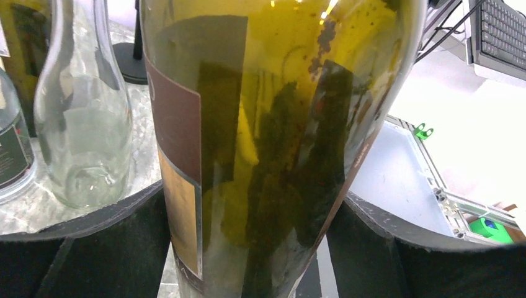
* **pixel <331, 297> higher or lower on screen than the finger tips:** lower
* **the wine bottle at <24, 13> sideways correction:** left 22.7 cm
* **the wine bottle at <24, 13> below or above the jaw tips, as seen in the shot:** above
